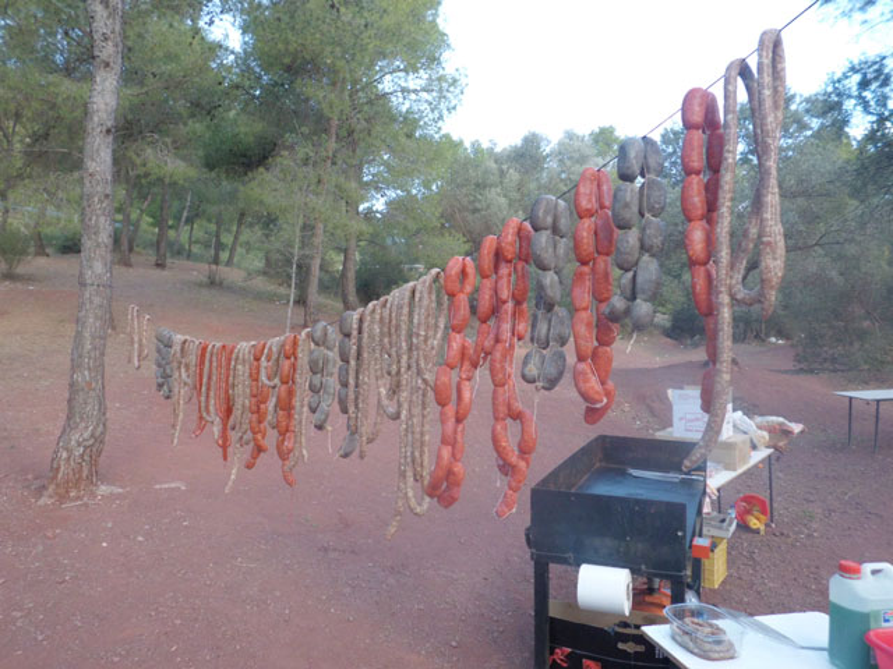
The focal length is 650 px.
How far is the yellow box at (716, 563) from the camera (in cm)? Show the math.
Endpoints: (715, 538), (714, 589)
True span ≈ 37.4 cm
Span in the image = sqrt((715 - 714)^2 + (589 - 538)^2) = 51 px
Distance = focal length * true span / span in the image = 650 * 37.4 / 51 = 476.7 cm
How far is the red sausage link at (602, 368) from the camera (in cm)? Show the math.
Endpoints: (606, 346), (601, 385)
True span ≈ 16.0 cm
Span in the image = sqrt((606 - 601)^2 + (385 - 346)^2) = 39 px
Distance = focal length * true span / span in the image = 650 * 16.0 / 39 = 266.7 cm
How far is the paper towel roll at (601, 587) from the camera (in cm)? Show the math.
Endpoints: (576, 590), (632, 590)
True span ≈ 24.9 cm
Span in the image = 632 - 576 = 56 px
Distance = focal length * true span / span in the image = 650 * 24.9 / 56 = 289.0 cm
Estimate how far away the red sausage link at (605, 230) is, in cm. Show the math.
Endpoints: (607, 211), (604, 255)
True span ≈ 17.9 cm
Span in the image = sqrt((607 - 604)^2 + (255 - 211)^2) = 44 px
Distance = focal length * true span / span in the image = 650 * 17.9 / 44 = 264.4 cm
